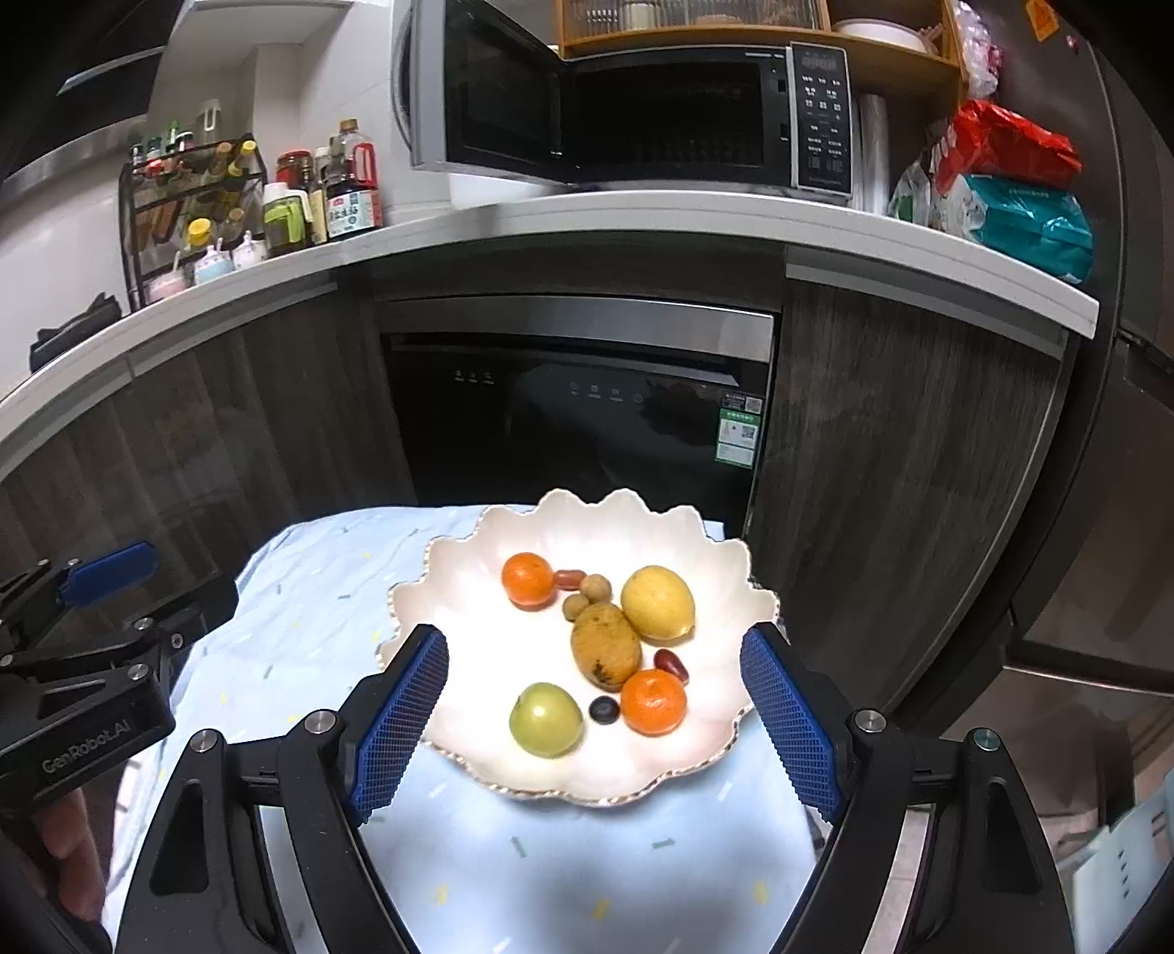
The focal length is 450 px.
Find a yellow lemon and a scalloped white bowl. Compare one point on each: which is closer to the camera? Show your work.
Yellow lemon: pixel (658, 605), depth ≈ 32.2 cm
Scalloped white bowl: pixel (456, 579), depth ≈ 37.0 cm
Depths: 32.2 < 37.0
Answer: yellow lemon
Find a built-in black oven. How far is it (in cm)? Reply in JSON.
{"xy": [579, 418], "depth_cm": 55.9}
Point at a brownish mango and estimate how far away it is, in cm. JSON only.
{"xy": [604, 644], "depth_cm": 30.6}
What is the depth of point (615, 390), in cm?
51.2
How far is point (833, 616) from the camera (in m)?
0.538
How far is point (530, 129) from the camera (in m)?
0.421
